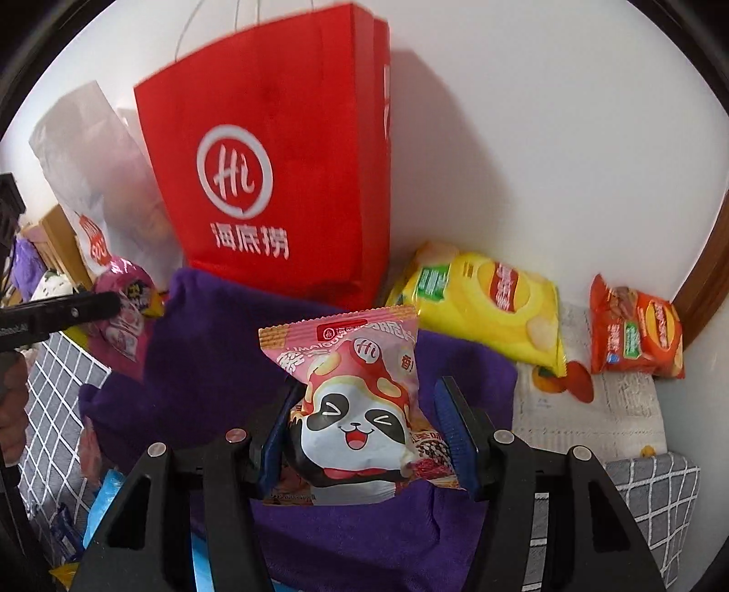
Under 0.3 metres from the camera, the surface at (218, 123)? Yes.
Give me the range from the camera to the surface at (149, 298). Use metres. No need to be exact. 0.17 metres.
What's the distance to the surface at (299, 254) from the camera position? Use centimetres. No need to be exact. 23 centimetres.
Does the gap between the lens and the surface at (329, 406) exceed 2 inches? Yes.
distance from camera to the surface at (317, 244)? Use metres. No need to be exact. 0.21 metres.
